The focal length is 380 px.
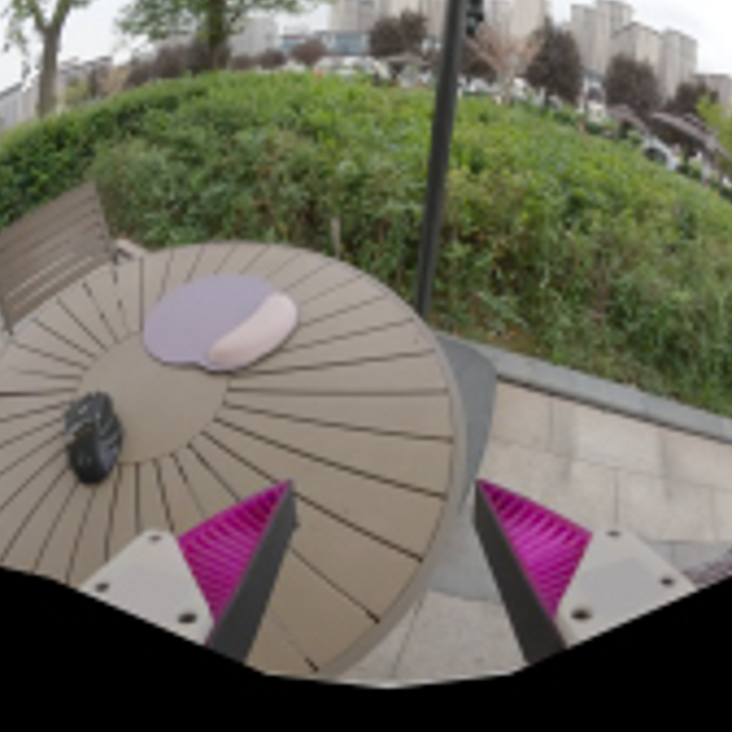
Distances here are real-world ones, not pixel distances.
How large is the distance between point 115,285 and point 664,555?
1.911m

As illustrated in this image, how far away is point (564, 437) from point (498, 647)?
91.7 cm

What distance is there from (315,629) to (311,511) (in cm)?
11.9

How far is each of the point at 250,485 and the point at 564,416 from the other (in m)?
1.509

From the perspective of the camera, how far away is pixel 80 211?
0.869m

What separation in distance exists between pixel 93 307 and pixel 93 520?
430 millimetres

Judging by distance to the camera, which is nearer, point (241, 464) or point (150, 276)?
point (241, 464)

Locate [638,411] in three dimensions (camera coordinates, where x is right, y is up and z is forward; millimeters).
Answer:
(1297, -242, 1479)

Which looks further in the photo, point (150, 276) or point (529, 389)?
point (529, 389)

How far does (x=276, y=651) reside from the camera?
244 mm

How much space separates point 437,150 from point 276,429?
778 millimetres

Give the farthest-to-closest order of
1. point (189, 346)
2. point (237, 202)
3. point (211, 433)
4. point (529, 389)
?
1. point (237, 202)
2. point (529, 389)
3. point (189, 346)
4. point (211, 433)

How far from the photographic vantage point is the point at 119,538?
0.296 m

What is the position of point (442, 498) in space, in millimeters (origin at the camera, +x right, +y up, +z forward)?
(75, -135, 363)

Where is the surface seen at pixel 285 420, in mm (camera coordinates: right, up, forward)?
(-92, -62, 427)

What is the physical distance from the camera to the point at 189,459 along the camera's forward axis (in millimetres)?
379

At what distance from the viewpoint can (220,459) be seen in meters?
0.383

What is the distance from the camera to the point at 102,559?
272 millimetres

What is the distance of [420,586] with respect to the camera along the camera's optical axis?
29.4 cm

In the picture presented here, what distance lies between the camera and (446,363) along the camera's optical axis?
0.510m

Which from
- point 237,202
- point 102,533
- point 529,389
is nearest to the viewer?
point 102,533

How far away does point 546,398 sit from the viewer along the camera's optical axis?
5.182 feet

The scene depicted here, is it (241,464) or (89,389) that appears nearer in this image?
(241,464)
